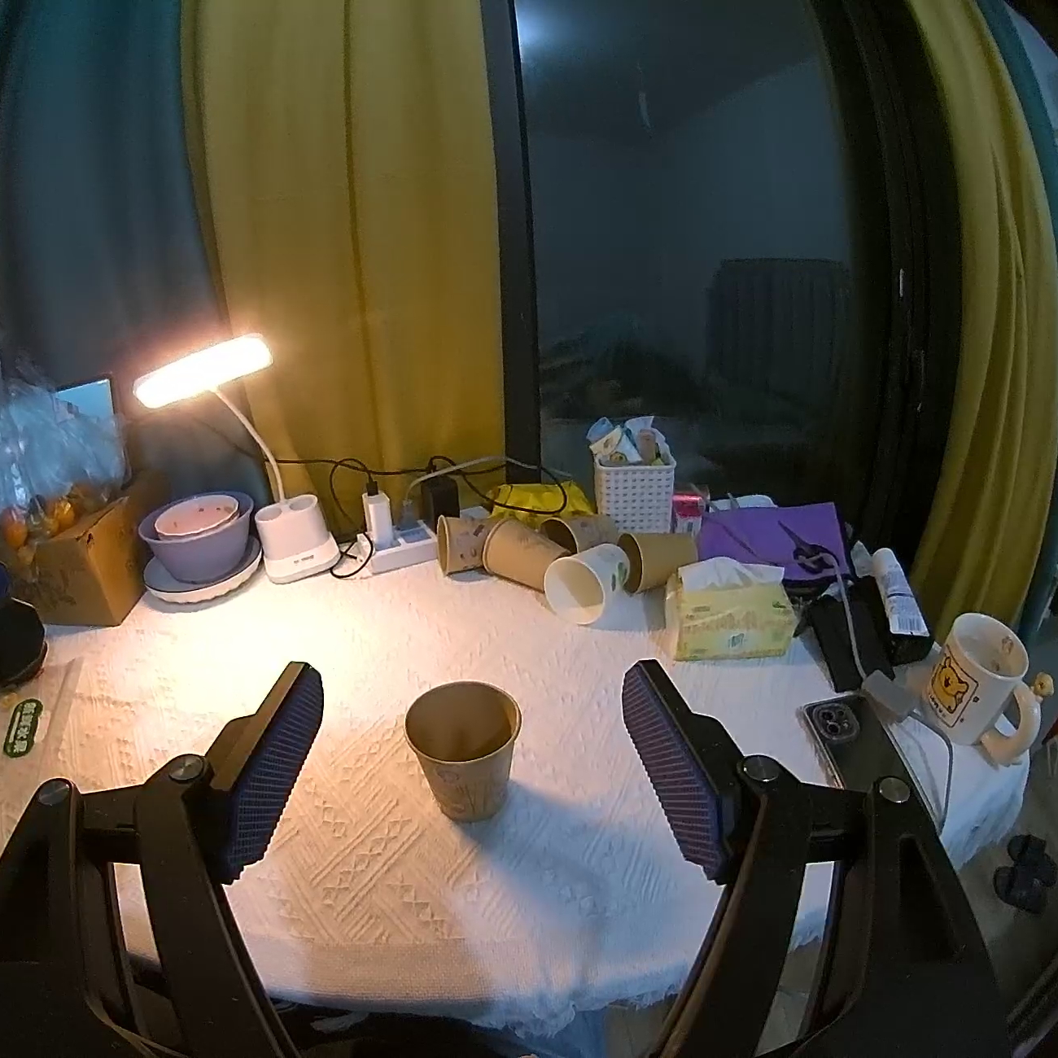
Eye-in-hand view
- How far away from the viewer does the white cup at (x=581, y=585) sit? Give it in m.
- 0.509 m.
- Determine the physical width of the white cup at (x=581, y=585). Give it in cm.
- Roughly 9.2 cm.
